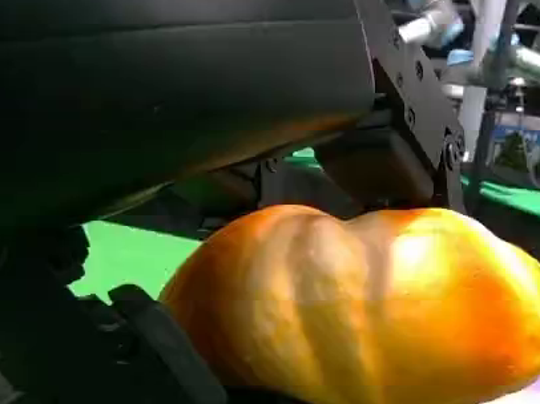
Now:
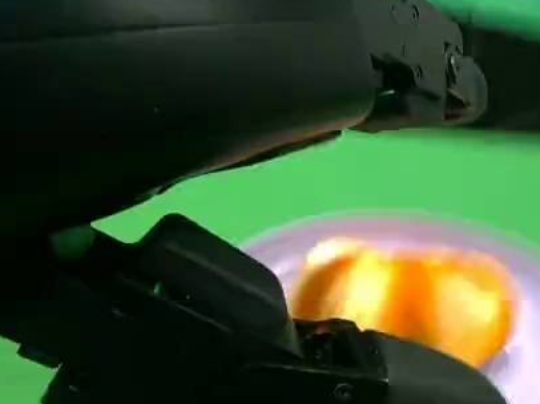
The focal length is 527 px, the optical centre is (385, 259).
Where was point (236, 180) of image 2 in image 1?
hidden
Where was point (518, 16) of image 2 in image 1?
out of view
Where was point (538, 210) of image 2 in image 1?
out of view
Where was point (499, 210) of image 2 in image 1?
out of view
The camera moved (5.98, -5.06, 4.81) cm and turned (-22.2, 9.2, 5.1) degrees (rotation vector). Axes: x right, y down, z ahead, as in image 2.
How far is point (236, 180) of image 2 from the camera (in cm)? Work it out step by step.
Match in image 1: hidden, so can't triangulate
Depth by eye ≈ 40.1 cm
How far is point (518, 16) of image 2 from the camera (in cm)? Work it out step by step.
Match in image 1: out of view, so can't triangulate
Depth by eye ≈ 82.8 cm
